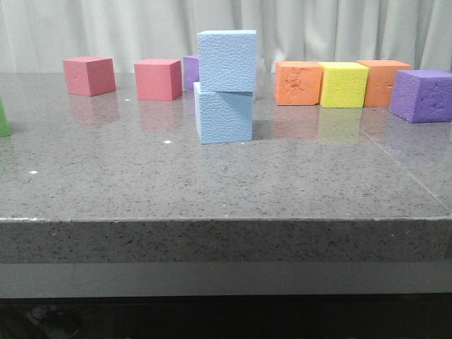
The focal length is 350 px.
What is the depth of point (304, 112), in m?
0.546
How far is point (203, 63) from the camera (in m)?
0.361
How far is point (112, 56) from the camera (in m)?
0.837
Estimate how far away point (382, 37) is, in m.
0.830
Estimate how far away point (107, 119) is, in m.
0.649
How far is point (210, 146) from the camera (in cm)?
39.4
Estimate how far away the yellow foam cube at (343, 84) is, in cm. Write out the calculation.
Physical size ≈ 6.7 cm
Opposite edges: (320, 84), (366, 84)
Size in pixels = 366 - 320 = 46 px
Distance from the camera = focal length × physical size / size in pixels = 350 × 6.7 / 46 = 51.0 cm
